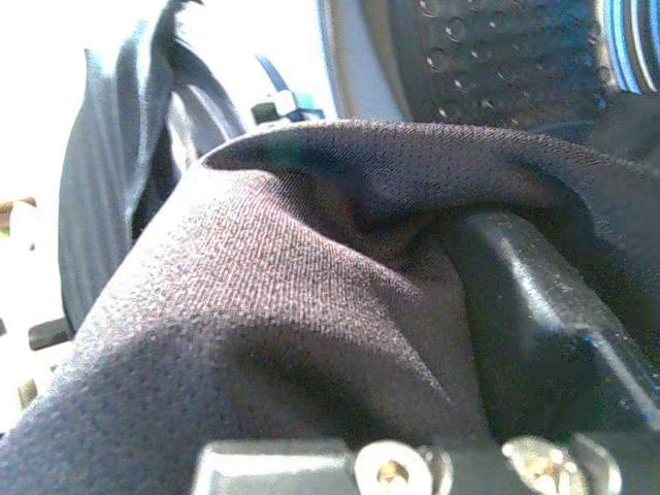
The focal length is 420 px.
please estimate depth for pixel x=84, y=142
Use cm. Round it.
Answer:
37 centimeters
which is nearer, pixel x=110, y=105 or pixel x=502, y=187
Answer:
Pixel x=502, y=187
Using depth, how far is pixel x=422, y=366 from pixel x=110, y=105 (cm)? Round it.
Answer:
36 centimeters
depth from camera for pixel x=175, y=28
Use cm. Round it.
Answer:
33 centimeters
